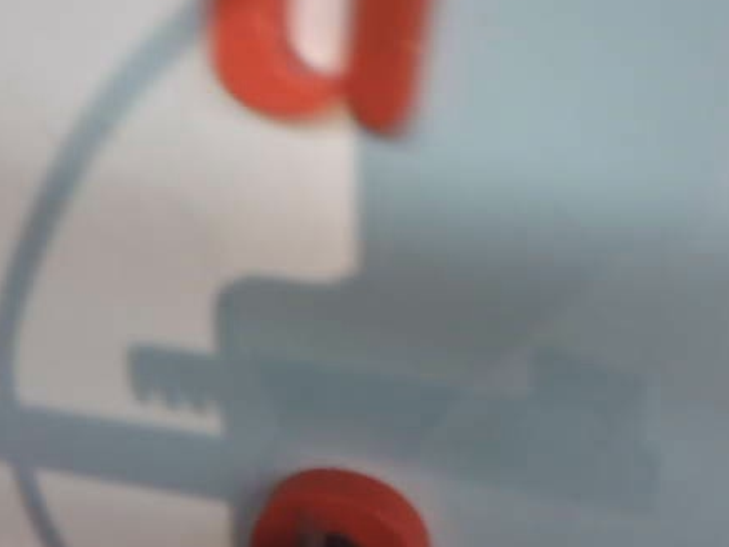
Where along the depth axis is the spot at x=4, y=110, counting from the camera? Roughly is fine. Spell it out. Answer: nine centimetres
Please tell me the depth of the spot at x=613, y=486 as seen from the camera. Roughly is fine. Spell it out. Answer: nine centimetres
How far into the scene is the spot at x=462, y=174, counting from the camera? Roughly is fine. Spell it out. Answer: eight centimetres
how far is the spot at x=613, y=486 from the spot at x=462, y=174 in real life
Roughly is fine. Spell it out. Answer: four centimetres
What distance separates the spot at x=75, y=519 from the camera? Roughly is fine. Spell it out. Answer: eleven centimetres
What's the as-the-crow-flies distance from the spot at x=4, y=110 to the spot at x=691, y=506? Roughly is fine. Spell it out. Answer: nine centimetres
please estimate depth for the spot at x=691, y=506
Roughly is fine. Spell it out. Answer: nine centimetres
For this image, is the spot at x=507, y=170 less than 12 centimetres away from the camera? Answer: yes
